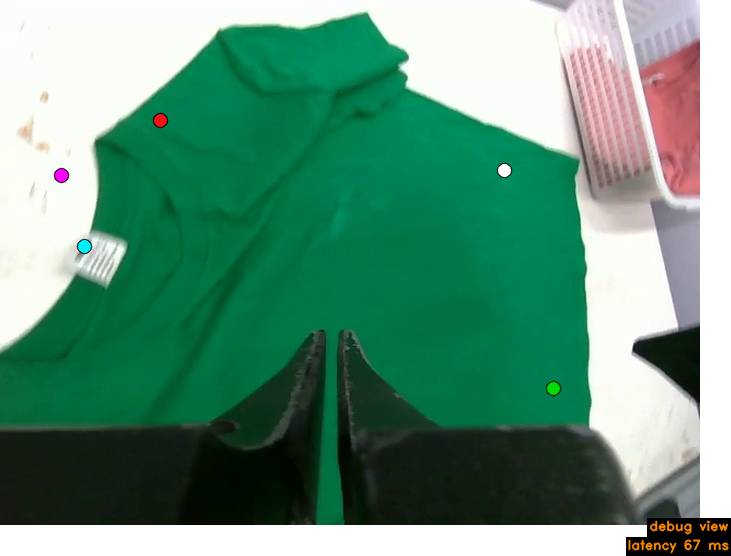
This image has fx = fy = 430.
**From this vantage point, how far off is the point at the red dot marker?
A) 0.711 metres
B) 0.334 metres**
B

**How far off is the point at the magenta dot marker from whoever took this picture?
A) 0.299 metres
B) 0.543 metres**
A

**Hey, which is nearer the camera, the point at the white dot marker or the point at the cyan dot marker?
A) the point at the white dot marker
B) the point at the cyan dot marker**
B

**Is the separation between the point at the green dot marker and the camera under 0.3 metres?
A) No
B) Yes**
A

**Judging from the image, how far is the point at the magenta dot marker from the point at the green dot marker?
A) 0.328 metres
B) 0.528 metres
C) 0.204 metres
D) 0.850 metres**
B

